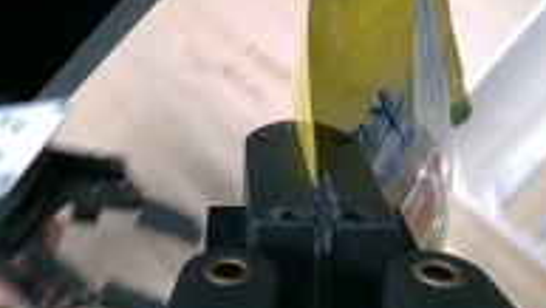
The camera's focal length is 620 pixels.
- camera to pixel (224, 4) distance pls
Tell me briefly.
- That's 20.2 inches.
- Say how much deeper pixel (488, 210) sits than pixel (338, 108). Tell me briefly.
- The gap is 9.4 inches.
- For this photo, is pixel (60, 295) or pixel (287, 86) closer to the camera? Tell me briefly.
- I'd say pixel (60, 295).
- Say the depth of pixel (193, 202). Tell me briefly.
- 17.9 inches or so.
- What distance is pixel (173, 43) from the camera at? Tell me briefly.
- Roughly 20.4 inches from the viewpoint.
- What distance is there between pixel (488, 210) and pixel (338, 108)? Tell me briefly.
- About 10.5 inches, straight-line.
